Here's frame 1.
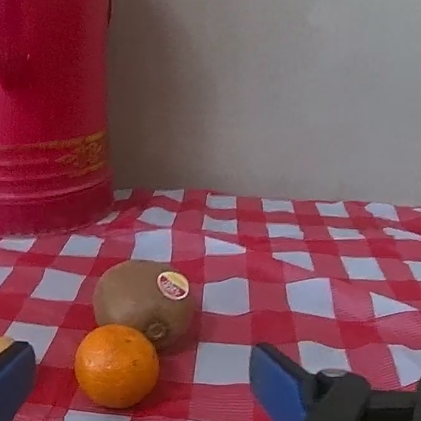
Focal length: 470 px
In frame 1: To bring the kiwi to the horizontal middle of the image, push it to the right.
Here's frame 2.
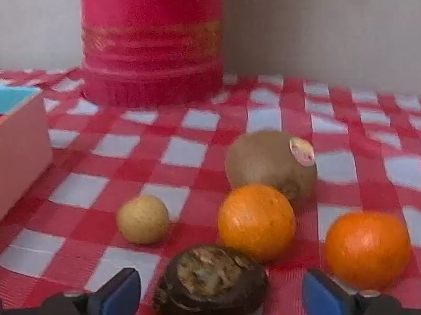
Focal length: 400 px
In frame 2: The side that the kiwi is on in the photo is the right.
